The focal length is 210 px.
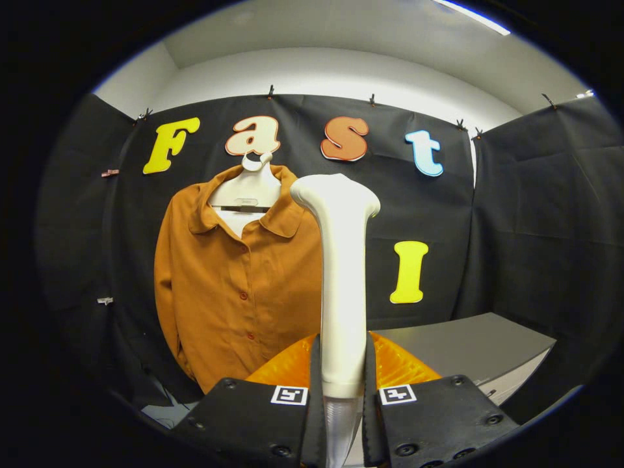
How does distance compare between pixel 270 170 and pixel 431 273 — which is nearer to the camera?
pixel 270 170

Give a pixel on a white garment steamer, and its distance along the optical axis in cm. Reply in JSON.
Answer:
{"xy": [340, 273], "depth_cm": 12.6}

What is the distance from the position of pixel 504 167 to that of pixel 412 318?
0.964 meters

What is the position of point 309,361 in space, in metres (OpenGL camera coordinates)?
(-0.004, -0.077, -0.094)

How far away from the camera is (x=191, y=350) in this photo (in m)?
0.340

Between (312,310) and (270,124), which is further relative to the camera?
(270,124)

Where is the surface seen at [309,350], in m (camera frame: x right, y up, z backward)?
(-0.004, -0.077, -0.107)

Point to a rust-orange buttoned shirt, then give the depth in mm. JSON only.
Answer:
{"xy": [236, 286], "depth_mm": 366}

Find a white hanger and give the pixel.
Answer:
(247, 188)

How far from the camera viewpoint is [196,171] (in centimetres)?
76.4

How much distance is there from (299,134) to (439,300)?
1080mm

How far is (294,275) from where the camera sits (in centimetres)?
37.2

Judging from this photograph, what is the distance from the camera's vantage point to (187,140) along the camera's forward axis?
0.759 m

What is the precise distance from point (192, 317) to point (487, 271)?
113.4cm

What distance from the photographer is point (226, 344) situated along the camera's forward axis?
1.170 ft

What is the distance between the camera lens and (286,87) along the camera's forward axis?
816 mm

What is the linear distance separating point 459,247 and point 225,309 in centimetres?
99.6

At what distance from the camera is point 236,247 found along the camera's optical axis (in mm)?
372

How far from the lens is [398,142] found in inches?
32.37
